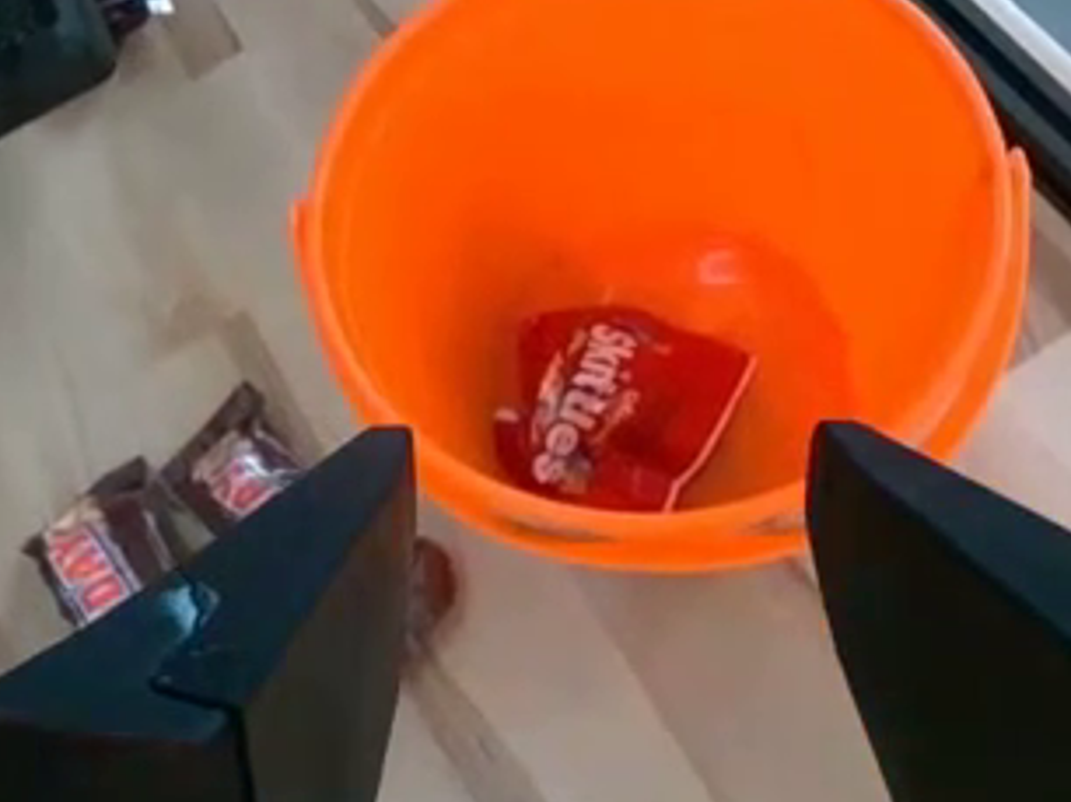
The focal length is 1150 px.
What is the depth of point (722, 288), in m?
0.347
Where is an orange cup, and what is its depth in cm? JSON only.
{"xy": [666, 124], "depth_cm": 31.6}
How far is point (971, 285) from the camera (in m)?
0.229
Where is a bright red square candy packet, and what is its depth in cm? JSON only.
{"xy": [628, 383], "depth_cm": 32.1}
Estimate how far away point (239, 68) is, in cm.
41.5
